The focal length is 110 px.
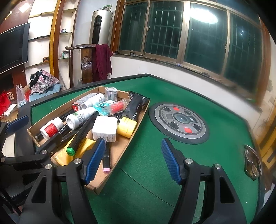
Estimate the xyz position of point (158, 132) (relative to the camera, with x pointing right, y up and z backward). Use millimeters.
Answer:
(66, -48, -262)

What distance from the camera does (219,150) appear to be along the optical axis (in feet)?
0.709

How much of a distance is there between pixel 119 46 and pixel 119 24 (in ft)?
1.526

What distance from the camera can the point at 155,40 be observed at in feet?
4.551

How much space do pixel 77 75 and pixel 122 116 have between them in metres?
1.802

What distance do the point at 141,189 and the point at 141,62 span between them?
1618 millimetres

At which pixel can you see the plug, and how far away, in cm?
[104, 128], 19.1 cm

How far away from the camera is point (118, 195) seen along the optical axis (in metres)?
0.126

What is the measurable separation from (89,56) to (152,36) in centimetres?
109.9

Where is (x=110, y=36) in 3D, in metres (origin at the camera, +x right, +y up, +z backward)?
(-0.406, 1.420, -1.549)

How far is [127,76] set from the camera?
2.242 feet

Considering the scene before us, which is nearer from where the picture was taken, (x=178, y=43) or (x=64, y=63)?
(x=178, y=43)

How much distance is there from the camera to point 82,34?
1312 mm

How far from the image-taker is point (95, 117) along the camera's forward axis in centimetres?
22.7

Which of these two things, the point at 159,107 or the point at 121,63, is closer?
the point at 159,107

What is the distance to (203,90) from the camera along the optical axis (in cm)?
107.2

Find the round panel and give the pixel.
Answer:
(179,123)

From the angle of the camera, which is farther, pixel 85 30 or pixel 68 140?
pixel 85 30

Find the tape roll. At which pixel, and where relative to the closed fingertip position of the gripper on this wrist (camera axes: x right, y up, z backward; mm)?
(127, 127), offset (-13, 8, -82)

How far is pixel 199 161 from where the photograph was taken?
18.8 cm

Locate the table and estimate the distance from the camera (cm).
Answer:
[155, 172], 16.8 cm
